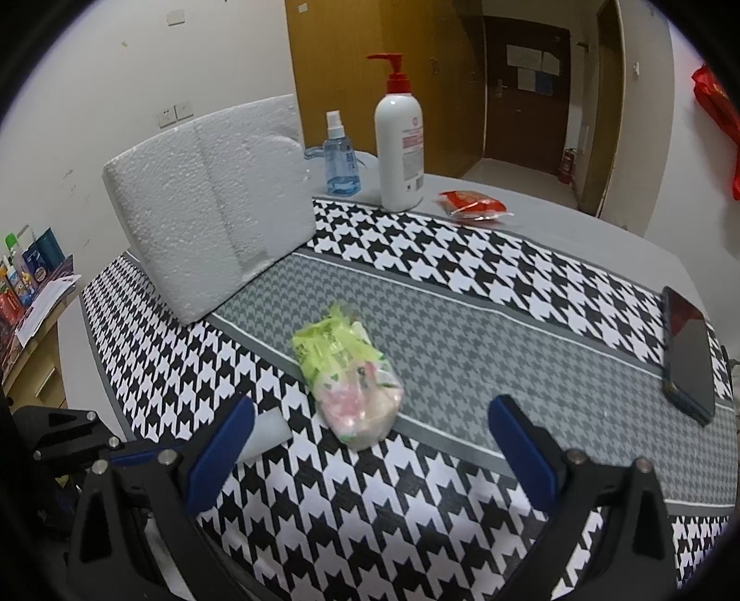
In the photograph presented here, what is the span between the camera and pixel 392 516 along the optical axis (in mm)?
113

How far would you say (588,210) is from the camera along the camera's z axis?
190.2 centimetres

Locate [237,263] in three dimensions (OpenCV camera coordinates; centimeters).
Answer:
(-12.0, -4.6, 23.3)

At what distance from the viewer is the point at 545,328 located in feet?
0.615

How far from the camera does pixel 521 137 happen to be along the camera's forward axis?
2.639 metres

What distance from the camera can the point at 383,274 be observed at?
246mm

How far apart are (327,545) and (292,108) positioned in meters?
0.323

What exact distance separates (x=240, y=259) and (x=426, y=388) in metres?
0.191

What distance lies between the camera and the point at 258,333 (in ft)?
0.685

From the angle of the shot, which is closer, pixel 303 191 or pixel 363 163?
pixel 303 191

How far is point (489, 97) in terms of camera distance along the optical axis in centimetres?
249.3

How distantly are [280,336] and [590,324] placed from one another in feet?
0.822

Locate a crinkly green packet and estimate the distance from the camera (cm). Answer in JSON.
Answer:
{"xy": [352, 375], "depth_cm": 14.1}

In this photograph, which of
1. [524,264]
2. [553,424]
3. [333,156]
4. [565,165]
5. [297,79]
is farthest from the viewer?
[565,165]

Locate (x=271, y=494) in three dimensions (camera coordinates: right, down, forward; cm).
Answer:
(-5.3, 9.7, 12.4)

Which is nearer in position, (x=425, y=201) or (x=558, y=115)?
(x=425, y=201)

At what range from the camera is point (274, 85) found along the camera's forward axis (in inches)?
42.96

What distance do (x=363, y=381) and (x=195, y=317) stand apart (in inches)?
6.78
